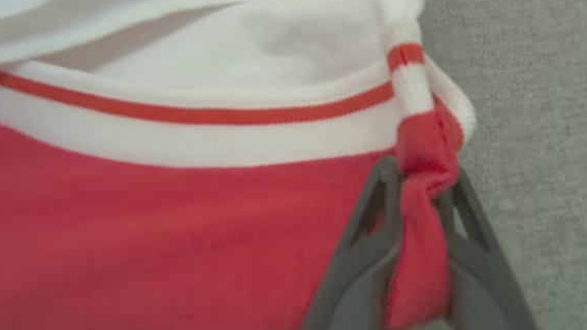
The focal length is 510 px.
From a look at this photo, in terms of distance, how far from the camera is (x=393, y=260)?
0.249ft

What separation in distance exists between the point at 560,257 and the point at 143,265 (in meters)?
0.094

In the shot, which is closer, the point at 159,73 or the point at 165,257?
the point at 165,257

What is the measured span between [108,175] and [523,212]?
10.4 centimetres

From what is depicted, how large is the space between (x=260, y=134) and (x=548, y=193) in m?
0.075

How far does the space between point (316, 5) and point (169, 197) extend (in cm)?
6.9

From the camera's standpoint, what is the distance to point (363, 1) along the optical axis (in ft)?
0.488

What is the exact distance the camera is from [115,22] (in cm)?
16.4

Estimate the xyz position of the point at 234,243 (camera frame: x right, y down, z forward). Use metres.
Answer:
(-0.012, 0.017, 0.119)

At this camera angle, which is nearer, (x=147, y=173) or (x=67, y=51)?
(x=147, y=173)

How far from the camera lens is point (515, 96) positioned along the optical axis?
136mm

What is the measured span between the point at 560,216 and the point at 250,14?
0.108m

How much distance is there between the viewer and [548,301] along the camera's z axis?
10.4cm

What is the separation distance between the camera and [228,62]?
0.507 ft

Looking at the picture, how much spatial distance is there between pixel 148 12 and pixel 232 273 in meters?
0.092

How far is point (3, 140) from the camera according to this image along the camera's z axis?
0.150 meters

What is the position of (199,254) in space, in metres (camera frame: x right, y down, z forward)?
(-0.020, 0.020, 0.120)

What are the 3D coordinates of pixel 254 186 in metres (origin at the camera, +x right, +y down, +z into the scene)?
(-0.009, 0.005, 0.127)

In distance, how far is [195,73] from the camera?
0.154m

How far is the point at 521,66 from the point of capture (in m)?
0.142
